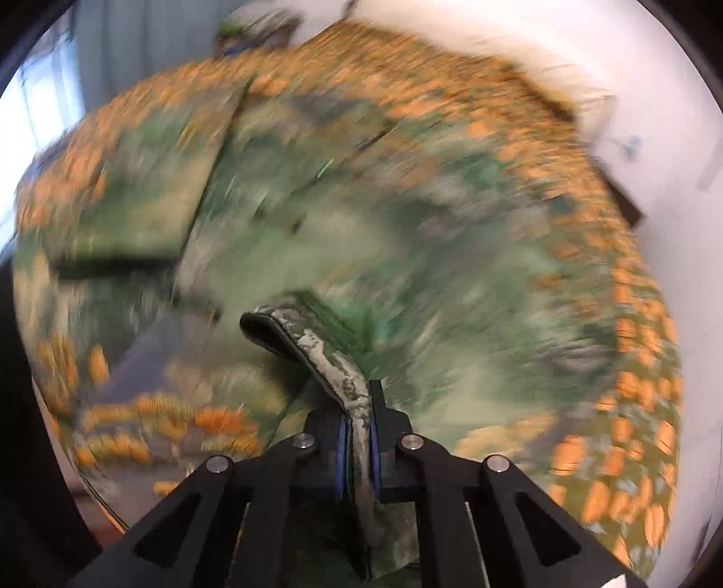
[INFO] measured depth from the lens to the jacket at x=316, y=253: 0.181 metres.
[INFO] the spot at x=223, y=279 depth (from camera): 0.163 metres.
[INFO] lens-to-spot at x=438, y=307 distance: 0.148 metres.
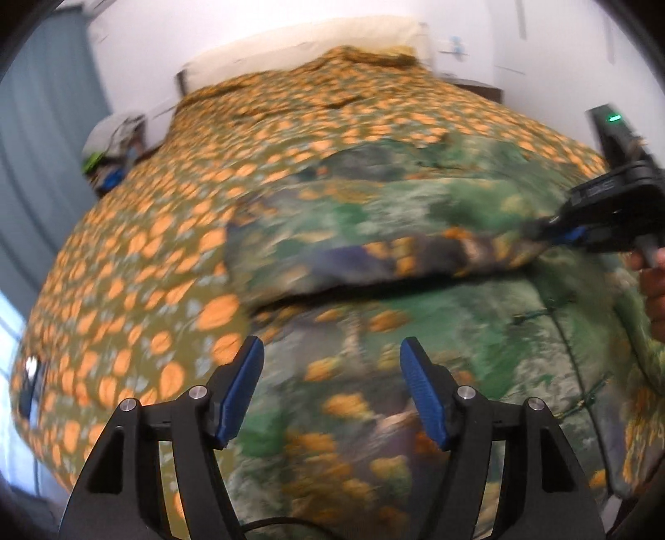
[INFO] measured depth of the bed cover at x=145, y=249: 0.376 metres.
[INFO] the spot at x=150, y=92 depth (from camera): 1.226 metres.
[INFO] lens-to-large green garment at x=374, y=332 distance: 0.190 metres.
